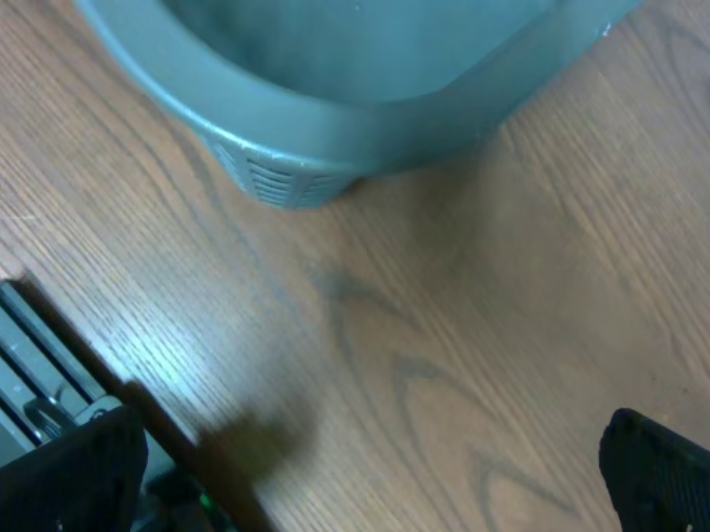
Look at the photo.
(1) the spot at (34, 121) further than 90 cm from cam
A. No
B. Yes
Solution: A.
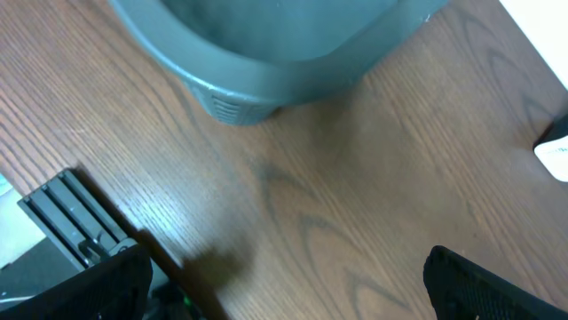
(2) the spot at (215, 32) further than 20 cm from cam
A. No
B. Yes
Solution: B.
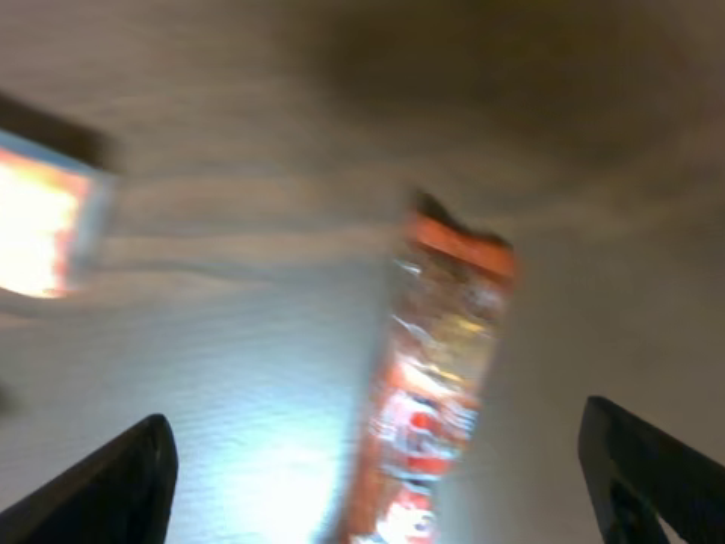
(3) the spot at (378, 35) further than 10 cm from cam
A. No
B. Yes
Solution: B.
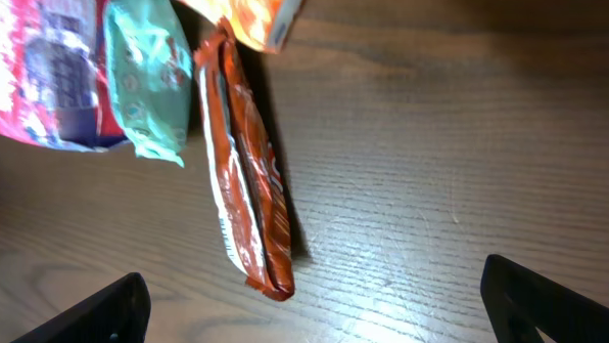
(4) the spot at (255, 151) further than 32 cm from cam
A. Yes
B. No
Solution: B.
